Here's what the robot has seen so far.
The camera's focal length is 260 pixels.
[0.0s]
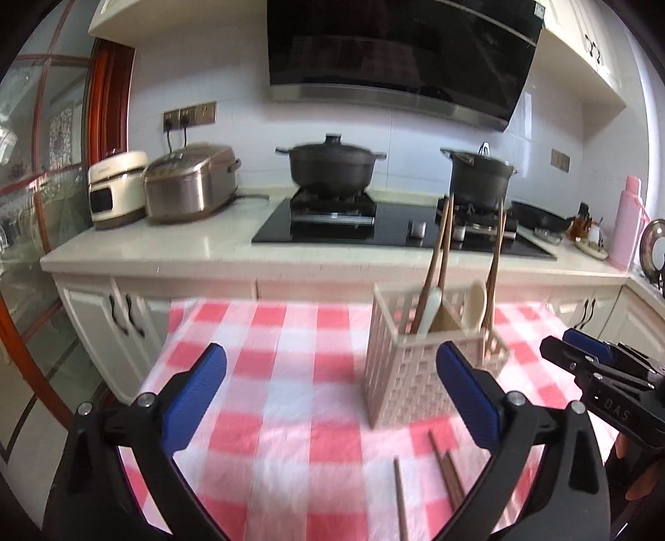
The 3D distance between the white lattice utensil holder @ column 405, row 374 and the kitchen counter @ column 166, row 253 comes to forty-eight centimetres.
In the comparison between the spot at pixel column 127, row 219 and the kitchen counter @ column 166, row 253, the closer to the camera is the kitchen counter @ column 166, row 253.
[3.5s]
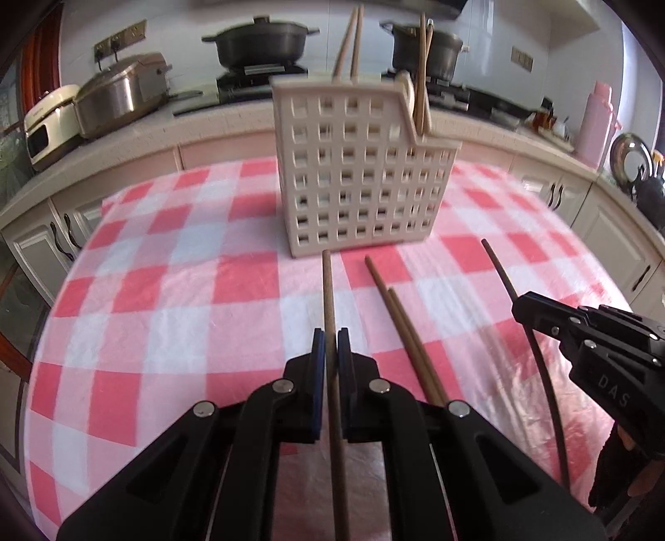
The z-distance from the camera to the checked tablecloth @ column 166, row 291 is twenty centimetres.
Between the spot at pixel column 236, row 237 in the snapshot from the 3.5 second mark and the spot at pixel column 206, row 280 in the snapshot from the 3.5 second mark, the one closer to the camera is the spot at pixel column 206, row 280 in the snapshot from the 3.5 second mark.
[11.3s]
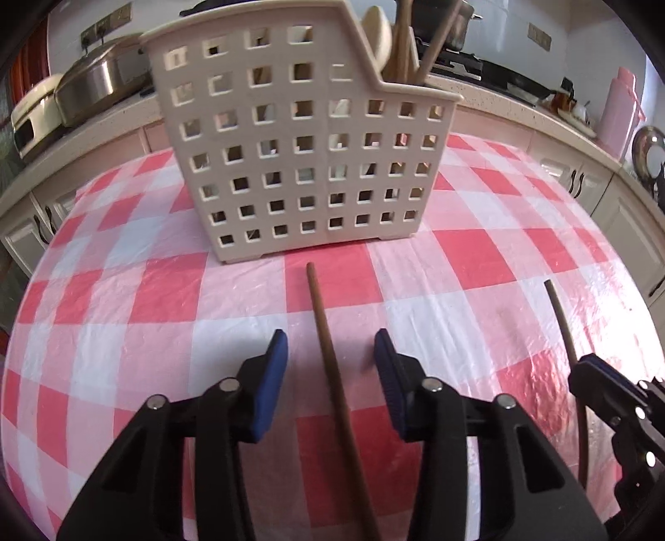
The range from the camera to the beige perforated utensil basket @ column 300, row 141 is eleven centimetres.
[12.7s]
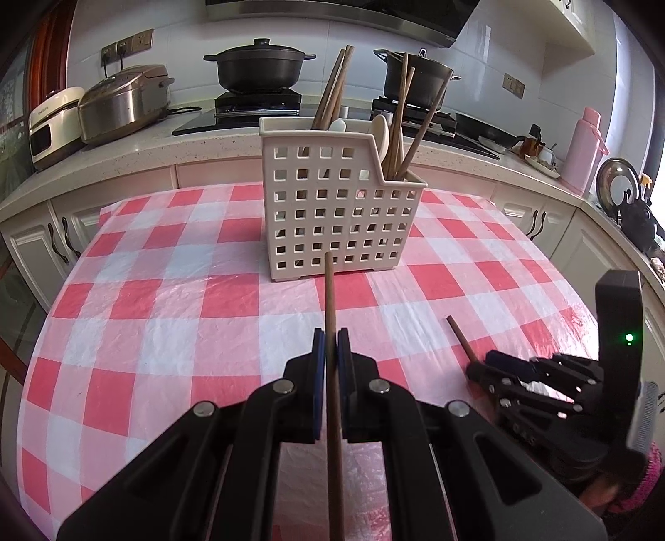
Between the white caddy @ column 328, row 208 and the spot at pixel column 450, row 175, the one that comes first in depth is the white caddy @ column 328, row 208.
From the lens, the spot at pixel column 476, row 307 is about twenty-six centimetres away.
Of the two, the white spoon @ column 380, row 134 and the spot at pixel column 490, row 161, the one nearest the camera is the white spoon @ column 380, row 134.
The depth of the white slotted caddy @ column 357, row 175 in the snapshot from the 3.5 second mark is eighteen centimetres.
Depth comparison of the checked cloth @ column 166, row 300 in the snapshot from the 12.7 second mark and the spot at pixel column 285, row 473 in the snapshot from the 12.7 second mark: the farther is the checked cloth @ column 166, row 300 in the snapshot from the 12.7 second mark.
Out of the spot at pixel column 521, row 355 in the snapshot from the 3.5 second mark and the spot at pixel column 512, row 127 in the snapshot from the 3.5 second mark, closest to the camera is the spot at pixel column 521, row 355 in the snapshot from the 3.5 second mark.
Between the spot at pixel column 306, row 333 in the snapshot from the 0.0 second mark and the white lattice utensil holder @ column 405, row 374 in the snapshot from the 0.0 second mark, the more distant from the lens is the spot at pixel column 306, row 333 in the snapshot from the 0.0 second mark.
